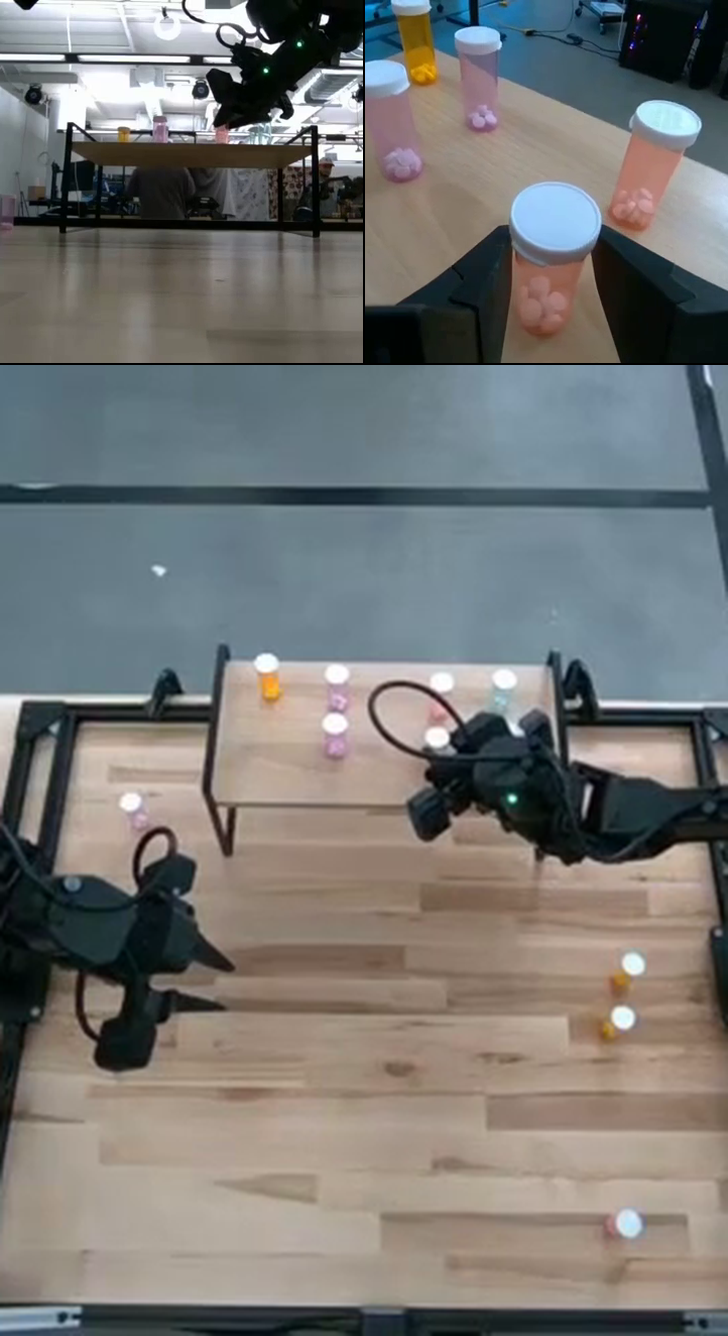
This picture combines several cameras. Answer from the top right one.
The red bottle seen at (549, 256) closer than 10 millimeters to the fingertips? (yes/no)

No.

